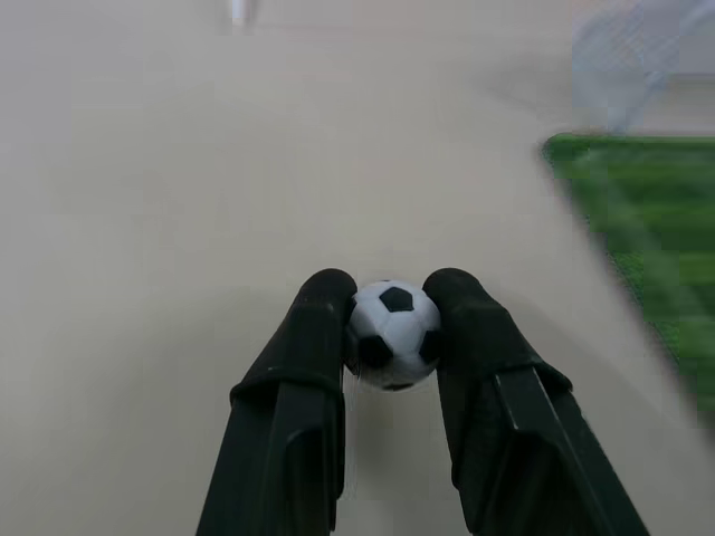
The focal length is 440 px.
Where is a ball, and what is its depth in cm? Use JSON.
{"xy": [393, 340], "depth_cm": 7.8}
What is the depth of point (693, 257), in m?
0.141
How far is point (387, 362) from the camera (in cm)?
7.9
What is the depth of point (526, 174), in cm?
16.4
